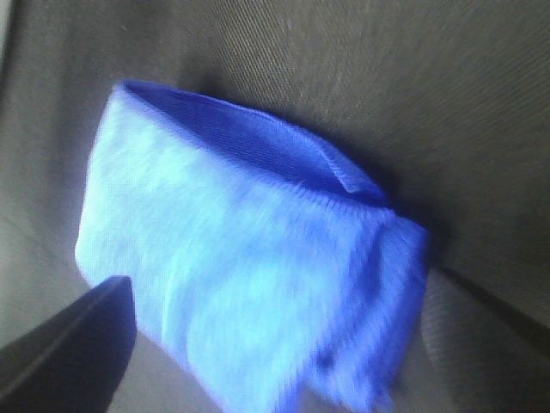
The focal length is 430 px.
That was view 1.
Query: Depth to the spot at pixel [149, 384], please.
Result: 26.7 centimetres.
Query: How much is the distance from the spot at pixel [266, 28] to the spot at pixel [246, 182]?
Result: 7.5 centimetres.
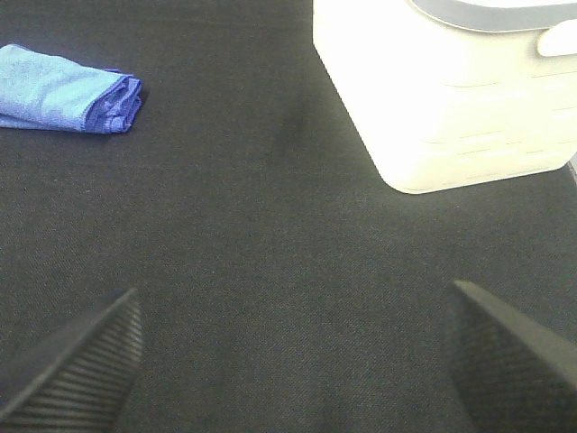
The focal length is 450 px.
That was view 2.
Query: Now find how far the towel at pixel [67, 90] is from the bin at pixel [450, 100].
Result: 37.7 centimetres.
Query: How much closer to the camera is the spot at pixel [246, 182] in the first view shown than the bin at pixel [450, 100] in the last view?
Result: 15.9 centimetres.
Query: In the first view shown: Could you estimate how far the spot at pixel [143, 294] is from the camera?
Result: 22.1 centimetres.
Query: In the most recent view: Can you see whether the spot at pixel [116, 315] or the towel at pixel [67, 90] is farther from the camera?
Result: The towel at pixel [67, 90].
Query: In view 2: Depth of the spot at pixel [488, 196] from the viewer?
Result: 44.8 centimetres.
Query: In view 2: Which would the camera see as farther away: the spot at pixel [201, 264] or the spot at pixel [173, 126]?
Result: The spot at pixel [173, 126].
